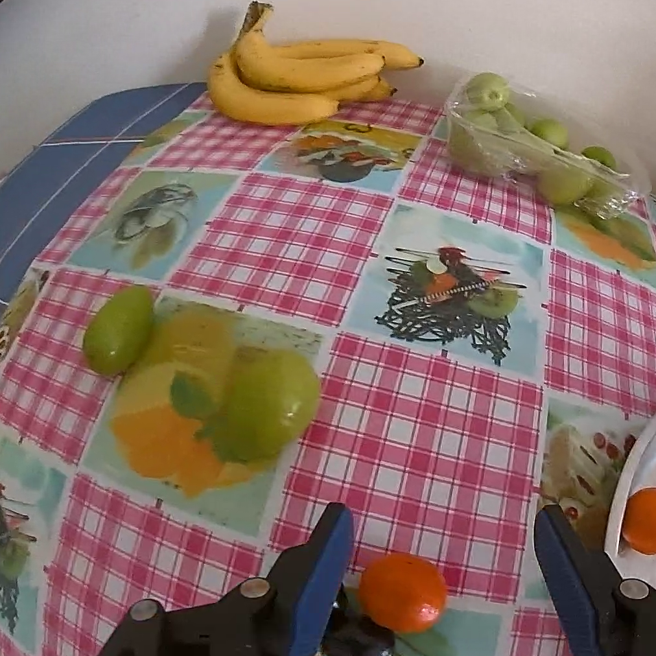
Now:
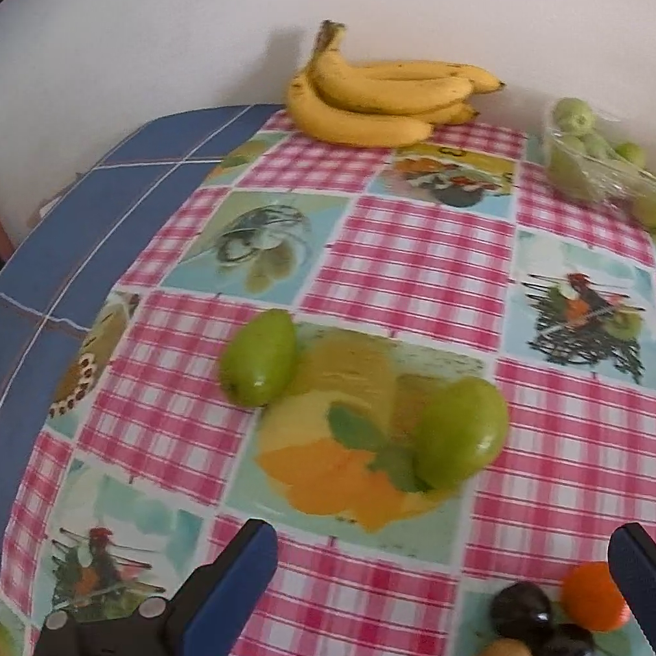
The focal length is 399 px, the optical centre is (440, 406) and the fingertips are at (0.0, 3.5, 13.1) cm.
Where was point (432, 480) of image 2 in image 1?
[239, 450]
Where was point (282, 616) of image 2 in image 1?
[116, 569]
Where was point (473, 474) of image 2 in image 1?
[285, 448]
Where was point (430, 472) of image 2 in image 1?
[237, 442]
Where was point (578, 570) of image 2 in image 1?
[385, 559]
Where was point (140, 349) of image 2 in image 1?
[42, 322]
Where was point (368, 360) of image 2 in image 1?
[214, 332]
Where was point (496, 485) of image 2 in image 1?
[312, 461]
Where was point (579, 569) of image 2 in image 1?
[387, 559]
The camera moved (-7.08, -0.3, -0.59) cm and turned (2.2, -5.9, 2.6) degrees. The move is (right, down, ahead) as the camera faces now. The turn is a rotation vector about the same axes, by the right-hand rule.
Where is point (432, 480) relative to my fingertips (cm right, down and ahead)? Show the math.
Same point in image 1: (239, 450)
Lens distortion: too large to triangulate
Depth ≈ 18.3 cm
Right of the camera = (x − centre x) × depth / focal length = (432 − 440) × 18.3 / 399 = -0.4 cm
Down from the camera = (y − centre y) × depth / focal length = (480 − 406) × 18.3 / 399 = 3.4 cm
From the fingertips = (right, down, depth) − fingertips = (-0.4, 3.4, 18.3) − (0.0, 3.5, 13.1) = (-0.4, -0.1, 5.2) cm
Between the fingers? no
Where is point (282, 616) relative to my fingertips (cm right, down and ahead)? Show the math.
Same point in image 1: (116, 569)
Lens distortion: too large to triangulate
Depth ≈ 15.7 cm
Right of the camera ≈ -7.4 cm
Down from the camera ≈ 9.8 cm
From the fingertips = (right, down, depth) − fingertips = (-7.4, 9.8, 15.7) − (0.0, 3.5, 13.1) = (-7.4, 6.3, 2.6) cm
Between the fingers? no
